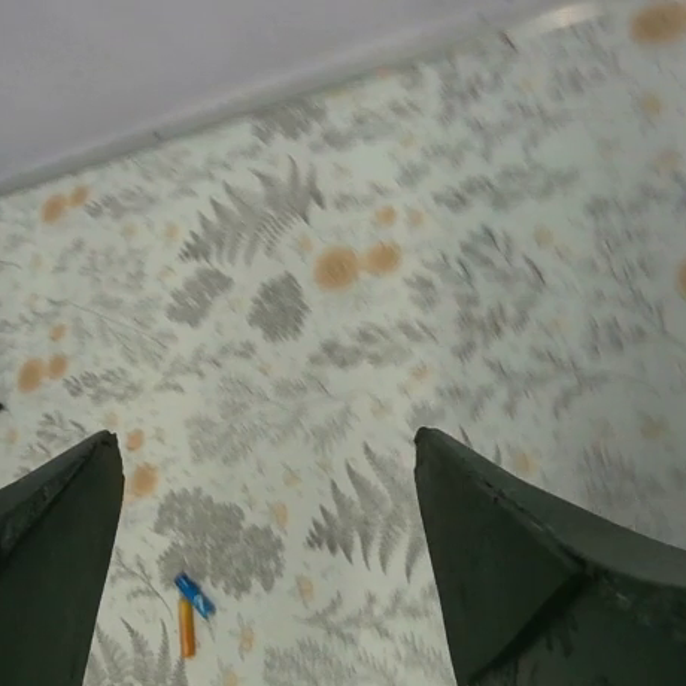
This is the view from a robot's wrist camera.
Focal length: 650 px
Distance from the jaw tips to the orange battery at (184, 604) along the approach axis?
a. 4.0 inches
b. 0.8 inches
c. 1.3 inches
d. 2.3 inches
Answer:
a.
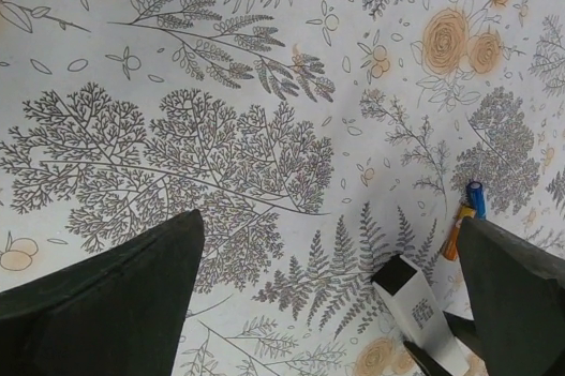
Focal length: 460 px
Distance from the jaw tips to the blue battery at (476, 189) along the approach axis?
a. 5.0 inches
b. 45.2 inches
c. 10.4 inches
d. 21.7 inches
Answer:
a.
